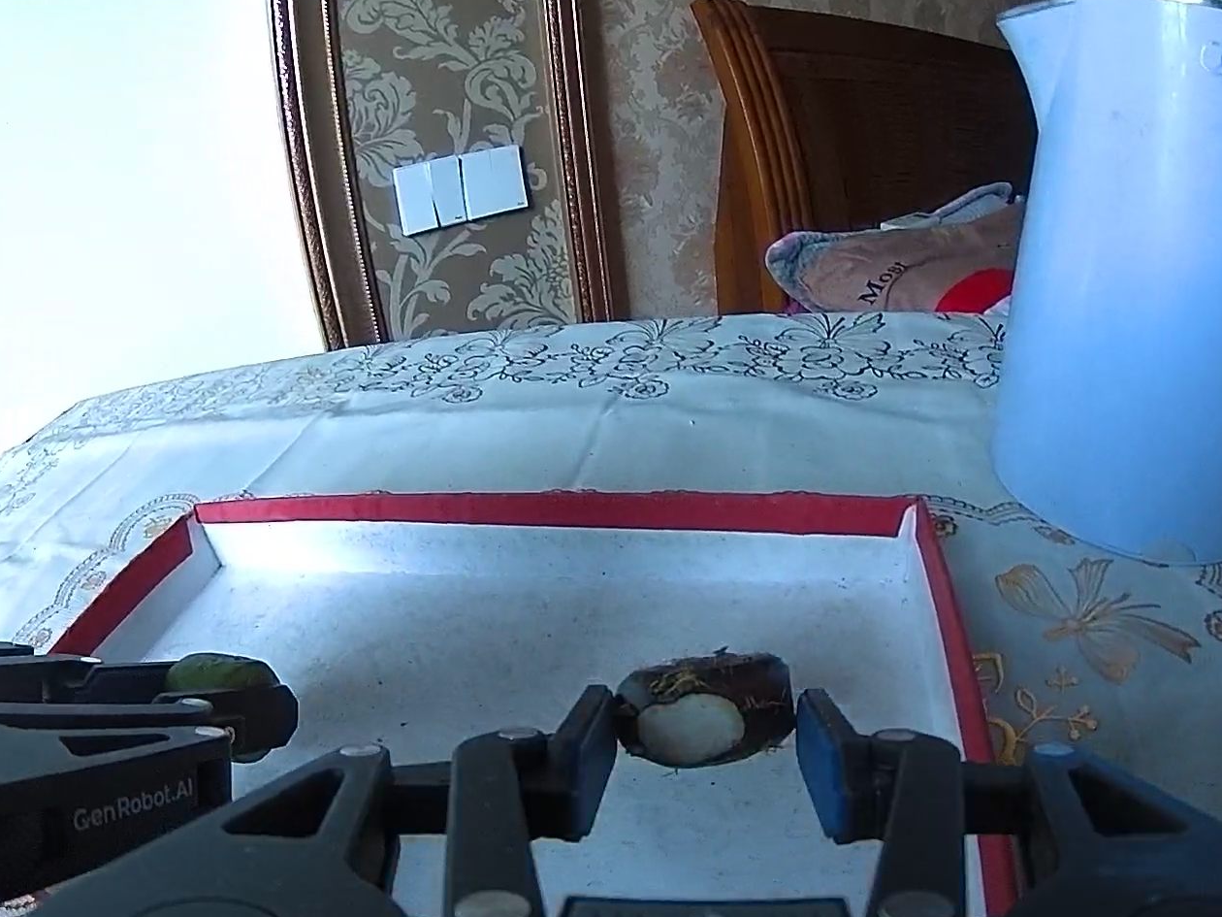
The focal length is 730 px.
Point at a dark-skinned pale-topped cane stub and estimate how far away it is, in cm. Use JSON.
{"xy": [691, 710], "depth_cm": 13.3}
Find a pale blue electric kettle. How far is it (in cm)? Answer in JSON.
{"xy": [1165, 356], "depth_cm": 22.9}
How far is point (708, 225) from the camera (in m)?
1.145
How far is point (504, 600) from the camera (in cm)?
26.0
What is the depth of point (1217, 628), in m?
0.219
